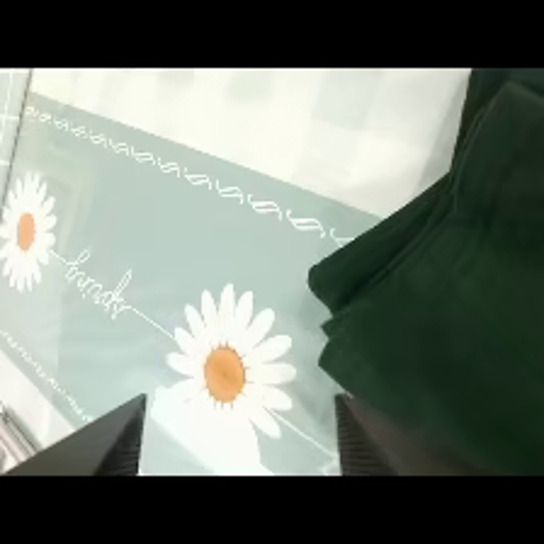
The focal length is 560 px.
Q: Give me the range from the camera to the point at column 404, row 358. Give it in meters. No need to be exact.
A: 0.26 meters.
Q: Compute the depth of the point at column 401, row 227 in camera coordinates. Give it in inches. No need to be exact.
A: 10 inches.
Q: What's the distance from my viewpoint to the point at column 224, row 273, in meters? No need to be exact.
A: 0.35 meters.
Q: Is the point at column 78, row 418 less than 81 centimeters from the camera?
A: Yes.
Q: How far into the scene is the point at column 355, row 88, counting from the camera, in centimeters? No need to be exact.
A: 29 centimeters.
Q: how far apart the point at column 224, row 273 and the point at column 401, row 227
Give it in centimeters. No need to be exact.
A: 13 centimeters.
